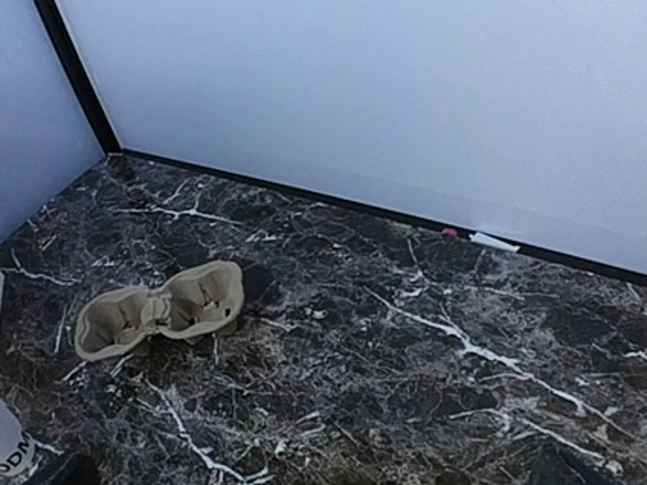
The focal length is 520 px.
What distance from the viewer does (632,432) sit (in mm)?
392

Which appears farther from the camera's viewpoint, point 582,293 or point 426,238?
point 426,238

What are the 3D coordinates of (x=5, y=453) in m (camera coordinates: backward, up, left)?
(-0.458, -0.230, 0.338)

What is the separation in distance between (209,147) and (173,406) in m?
0.480

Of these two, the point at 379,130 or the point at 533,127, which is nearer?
the point at 533,127

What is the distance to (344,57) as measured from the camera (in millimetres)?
590

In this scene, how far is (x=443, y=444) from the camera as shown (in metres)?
0.436

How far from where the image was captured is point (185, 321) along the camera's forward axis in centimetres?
59.4

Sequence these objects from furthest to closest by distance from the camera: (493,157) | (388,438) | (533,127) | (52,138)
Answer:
1. (52,138)
2. (493,157)
3. (533,127)
4. (388,438)

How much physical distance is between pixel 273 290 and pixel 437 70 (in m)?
0.315

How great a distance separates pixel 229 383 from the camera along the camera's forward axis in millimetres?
534

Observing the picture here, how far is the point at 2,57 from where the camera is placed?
813mm

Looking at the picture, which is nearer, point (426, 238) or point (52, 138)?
point (426, 238)

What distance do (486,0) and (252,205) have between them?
446 millimetres

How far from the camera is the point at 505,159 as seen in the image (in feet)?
1.825

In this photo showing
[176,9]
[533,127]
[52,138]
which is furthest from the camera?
[52,138]

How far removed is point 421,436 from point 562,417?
130mm

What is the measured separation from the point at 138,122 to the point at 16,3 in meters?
0.347

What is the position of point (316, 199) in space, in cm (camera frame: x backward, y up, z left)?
(-74.5, 6.2, 1.0)

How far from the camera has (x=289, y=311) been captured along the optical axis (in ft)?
1.951

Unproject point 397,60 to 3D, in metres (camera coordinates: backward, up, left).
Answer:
(-0.553, 0.201, -0.083)

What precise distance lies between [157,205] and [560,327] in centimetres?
62.5

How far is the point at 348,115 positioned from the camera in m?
0.647
